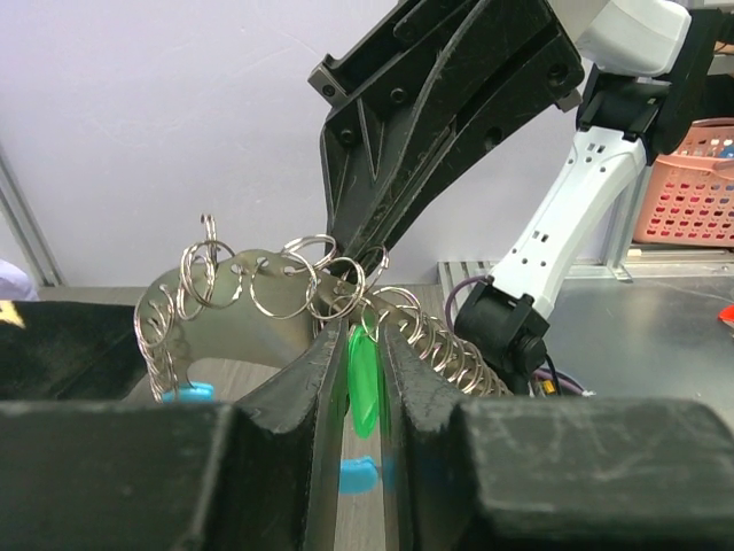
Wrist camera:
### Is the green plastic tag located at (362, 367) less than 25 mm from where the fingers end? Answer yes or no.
Yes

